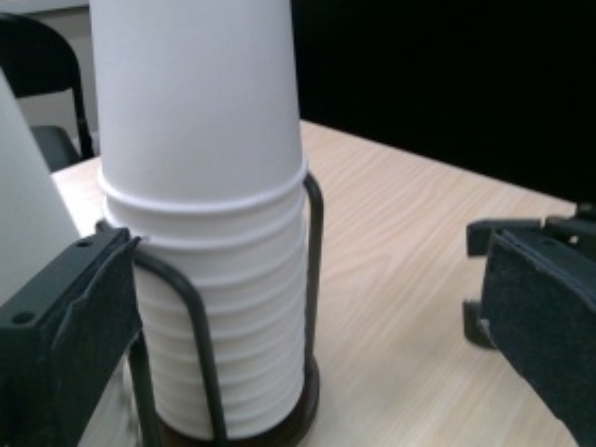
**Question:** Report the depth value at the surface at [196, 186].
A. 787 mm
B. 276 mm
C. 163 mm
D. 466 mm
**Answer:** C. 163 mm

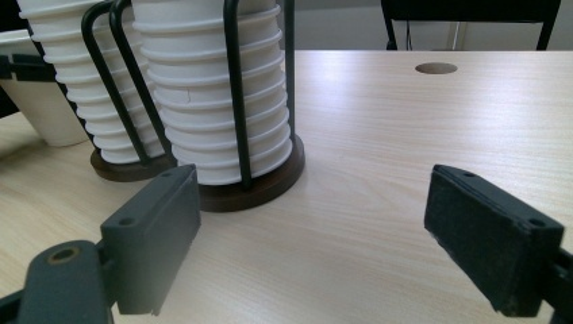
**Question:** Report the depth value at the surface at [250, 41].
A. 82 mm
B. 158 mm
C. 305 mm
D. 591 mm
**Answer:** B. 158 mm

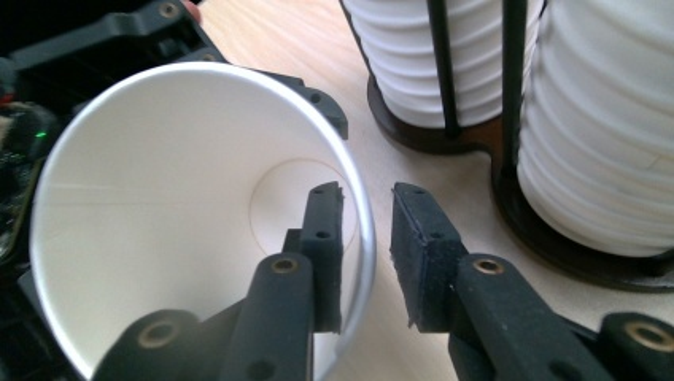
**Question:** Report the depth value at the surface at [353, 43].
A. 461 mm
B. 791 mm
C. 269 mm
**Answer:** C. 269 mm

